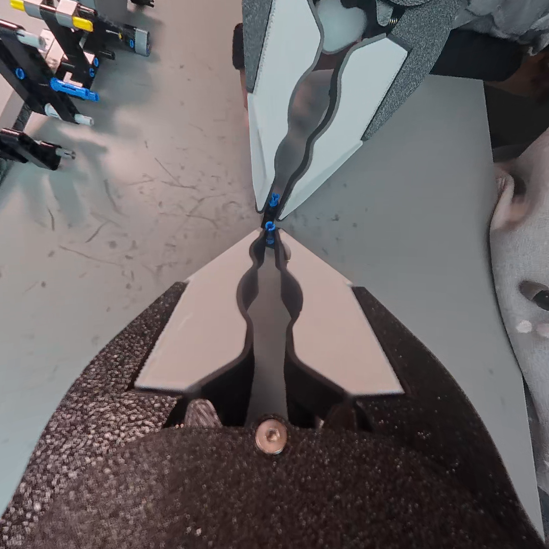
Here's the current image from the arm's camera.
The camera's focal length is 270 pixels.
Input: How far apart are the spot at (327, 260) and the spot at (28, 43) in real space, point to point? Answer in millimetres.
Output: 179 mm
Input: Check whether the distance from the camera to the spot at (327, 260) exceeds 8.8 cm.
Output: yes
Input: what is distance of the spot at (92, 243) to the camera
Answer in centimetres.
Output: 15.1 cm
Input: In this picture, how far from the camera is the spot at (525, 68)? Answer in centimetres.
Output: 137.4 cm
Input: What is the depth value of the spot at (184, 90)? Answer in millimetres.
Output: 191 mm
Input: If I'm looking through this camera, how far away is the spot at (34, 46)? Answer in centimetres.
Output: 11.6 cm
